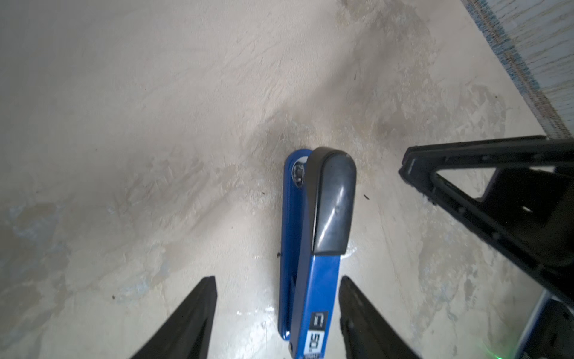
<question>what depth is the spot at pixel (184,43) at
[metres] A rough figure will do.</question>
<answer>~0.17 metres</answer>
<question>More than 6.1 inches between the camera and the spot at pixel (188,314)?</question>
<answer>Nope</answer>
